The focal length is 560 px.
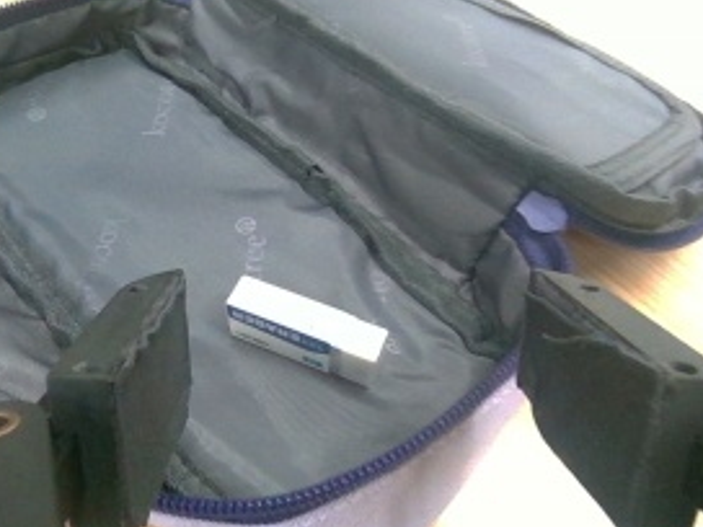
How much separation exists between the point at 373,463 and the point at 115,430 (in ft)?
0.179

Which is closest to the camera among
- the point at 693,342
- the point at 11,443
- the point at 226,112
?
the point at 11,443

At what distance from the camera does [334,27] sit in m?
0.191

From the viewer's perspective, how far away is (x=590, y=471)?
3.20 inches

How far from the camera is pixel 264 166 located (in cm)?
19.9

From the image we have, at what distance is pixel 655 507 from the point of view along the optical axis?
0.073 meters

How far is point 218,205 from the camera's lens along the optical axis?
18.7cm

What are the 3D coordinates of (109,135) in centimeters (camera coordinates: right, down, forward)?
(-8.9, -4.7, 20.1)

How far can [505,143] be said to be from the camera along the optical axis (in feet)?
0.522

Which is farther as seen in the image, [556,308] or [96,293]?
[96,293]

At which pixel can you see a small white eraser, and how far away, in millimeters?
(306,326), 146 millimeters

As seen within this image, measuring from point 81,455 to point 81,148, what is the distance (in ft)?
0.523

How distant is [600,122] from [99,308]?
160mm

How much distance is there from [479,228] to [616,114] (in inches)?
2.34

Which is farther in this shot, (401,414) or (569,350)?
(401,414)

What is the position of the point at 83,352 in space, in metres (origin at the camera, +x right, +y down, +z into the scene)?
(-0.035, 0.012, 0.070)

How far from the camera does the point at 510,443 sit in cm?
15.8

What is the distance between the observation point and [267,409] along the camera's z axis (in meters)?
0.148
